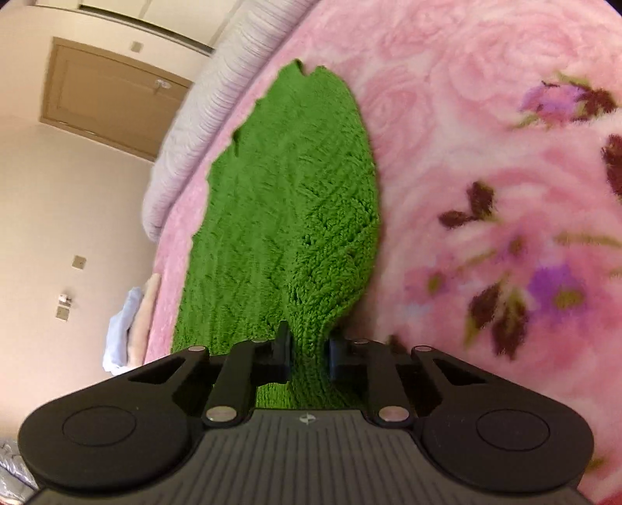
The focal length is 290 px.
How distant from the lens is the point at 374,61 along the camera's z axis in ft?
0.688

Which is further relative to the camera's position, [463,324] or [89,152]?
[89,152]

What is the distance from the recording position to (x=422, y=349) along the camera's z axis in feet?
0.300

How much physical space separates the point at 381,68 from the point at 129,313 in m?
0.882

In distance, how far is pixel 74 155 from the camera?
1653 millimetres

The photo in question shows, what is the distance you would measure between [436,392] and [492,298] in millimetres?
50

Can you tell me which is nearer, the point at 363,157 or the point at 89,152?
the point at 363,157

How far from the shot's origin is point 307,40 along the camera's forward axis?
407 mm

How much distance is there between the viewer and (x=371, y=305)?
5.52 inches

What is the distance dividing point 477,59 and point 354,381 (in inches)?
7.12

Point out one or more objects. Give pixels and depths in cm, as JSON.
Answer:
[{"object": "wooden door", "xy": [105, 93], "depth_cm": 139.7}]

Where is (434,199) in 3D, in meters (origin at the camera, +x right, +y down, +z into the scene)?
(0.062, -0.029, 0.127)

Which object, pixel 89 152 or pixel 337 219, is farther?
pixel 89 152

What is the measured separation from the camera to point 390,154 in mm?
161

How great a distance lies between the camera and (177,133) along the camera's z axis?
0.879m

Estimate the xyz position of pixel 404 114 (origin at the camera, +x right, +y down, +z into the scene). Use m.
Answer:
(0.064, -0.094, 0.160)

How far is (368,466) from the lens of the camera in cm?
4.2
